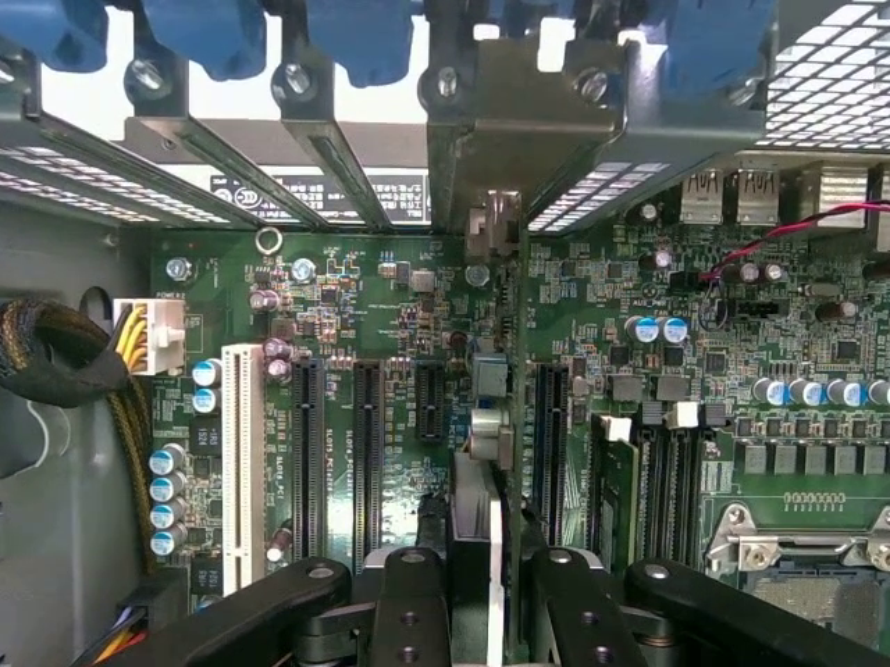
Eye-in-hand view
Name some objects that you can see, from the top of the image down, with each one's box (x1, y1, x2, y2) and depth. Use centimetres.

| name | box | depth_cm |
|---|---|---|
| green motherboard | [153, 221, 890, 652] | 17.7 |
| white power connector | [114, 299, 185, 377] | 16.6 |

